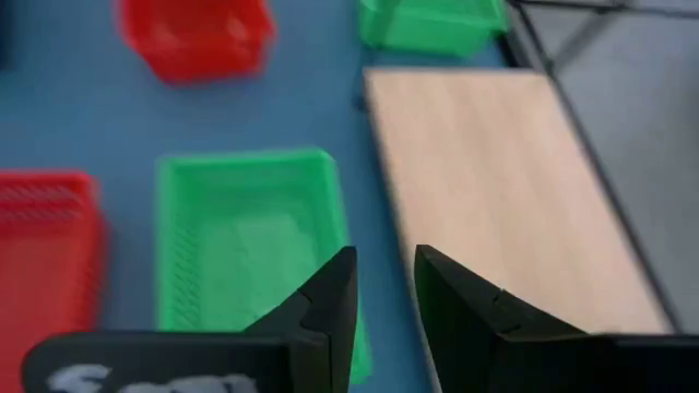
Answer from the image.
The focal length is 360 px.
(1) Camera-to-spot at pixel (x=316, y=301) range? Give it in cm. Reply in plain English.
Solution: In camera coordinates, the spot at pixel (x=316, y=301) has a depth of 6.8cm.
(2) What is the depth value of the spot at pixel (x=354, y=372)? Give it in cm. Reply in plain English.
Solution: The camera sees the spot at pixel (x=354, y=372) at a depth of 19.9cm.
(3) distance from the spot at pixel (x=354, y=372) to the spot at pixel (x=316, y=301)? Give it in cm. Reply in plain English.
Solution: Straight-line distance, the spot at pixel (x=354, y=372) to the spot at pixel (x=316, y=301): 15.3cm.
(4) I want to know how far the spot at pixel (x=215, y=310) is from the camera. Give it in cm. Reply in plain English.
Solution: The spot at pixel (x=215, y=310) is at a depth of 24.8cm.
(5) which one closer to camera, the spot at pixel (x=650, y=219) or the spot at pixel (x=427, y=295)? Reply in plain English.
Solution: Of the spot at pixel (x=427, y=295) and the spot at pixel (x=650, y=219), the one nearer the lens is the spot at pixel (x=427, y=295).
